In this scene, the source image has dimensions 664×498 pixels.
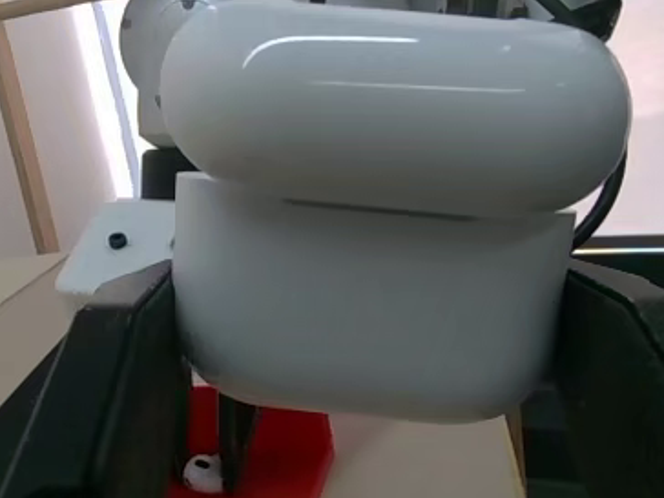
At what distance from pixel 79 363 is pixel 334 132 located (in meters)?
0.035

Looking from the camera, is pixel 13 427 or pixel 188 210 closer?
pixel 13 427

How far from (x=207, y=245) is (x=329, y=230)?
1.5 cm

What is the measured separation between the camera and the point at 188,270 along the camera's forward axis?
0.087 metres

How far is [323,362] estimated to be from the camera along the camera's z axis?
0.287 ft

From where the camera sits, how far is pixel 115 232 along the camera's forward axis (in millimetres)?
201

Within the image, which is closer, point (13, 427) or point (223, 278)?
point (13, 427)

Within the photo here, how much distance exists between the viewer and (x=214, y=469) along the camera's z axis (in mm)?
291

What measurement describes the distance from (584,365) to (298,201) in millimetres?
38

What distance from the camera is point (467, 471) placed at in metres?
0.287

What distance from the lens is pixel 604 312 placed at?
0.263ft

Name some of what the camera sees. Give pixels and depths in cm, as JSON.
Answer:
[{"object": "white case", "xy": [383, 228], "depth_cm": 8.4}]

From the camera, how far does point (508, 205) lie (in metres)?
0.080

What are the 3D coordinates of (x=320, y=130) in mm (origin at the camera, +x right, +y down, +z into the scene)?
(-1, -13, 75)

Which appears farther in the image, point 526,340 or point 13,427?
point 526,340

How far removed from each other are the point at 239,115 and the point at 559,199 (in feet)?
0.118

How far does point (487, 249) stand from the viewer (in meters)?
0.085

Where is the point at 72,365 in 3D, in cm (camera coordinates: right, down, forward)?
(-2.6, 1.2, 6.9)
